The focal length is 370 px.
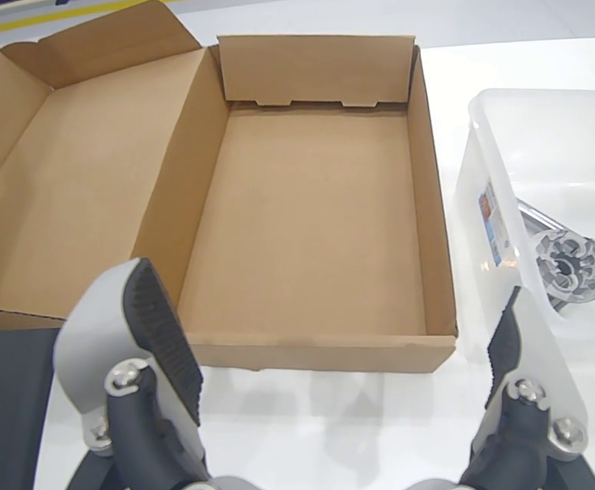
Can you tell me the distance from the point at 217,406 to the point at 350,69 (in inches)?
12.84

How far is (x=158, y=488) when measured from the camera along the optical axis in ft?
0.215

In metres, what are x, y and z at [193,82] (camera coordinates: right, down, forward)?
(-0.095, -0.149, 0.346)

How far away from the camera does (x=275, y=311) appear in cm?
29.6

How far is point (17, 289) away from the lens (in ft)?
0.890

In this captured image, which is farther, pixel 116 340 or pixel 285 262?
pixel 285 262

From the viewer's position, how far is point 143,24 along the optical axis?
34.1cm

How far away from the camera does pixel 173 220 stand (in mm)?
309

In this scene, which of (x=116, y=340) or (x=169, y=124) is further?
(x=169, y=124)

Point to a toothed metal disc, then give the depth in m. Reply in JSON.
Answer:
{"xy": [564, 265], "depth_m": 0.247}

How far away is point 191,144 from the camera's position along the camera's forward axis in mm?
339

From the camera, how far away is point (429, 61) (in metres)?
0.454

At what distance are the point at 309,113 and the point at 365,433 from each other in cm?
32.4

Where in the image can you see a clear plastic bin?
(486, 172)

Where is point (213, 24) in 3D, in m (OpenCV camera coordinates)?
(-0.302, -0.790, 1.354)

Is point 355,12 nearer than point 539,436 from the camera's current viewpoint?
No

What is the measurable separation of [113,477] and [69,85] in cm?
43.0

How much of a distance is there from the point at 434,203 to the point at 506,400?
0.208 m

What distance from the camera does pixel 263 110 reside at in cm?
41.7
